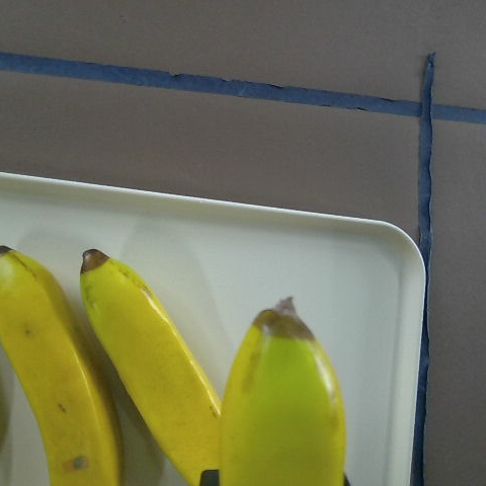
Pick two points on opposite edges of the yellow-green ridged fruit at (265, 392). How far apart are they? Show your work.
Real size ≈ 3.2 cm
Edges: (225, 392), (339, 392)
Size in the image = 339 - 225 = 114 px
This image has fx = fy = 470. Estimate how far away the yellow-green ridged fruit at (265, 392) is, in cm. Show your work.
Depth = focal length × real size / size in the image = 470 × 3.2 / 114 = 13.2 cm
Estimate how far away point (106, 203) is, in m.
0.259
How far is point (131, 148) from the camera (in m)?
0.265
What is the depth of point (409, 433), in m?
0.291
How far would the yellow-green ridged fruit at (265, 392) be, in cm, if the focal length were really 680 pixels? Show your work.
Depth = focal length × real size / size in the image = 680 × 3.2 / 114 = 19.1 cm
